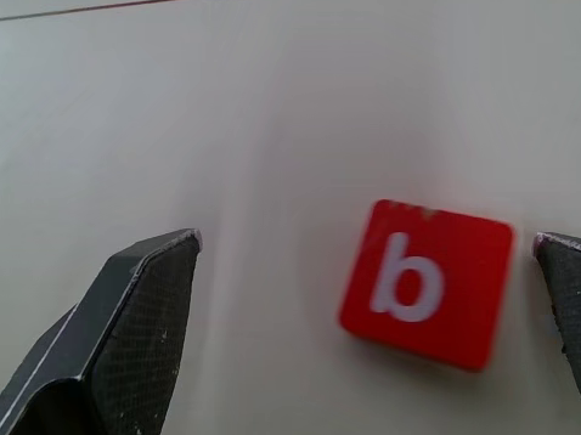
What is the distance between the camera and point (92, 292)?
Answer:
It's 6.9 centimeters away.
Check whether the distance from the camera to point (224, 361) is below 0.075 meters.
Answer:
no
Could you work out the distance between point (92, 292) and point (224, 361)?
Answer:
It's about 4.5 centimeters.
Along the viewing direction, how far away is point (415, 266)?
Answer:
Around 9.7 centimeters.
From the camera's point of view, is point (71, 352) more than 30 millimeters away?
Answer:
yes
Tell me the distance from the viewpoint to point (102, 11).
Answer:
Its depth is about 19.1 centimeters.
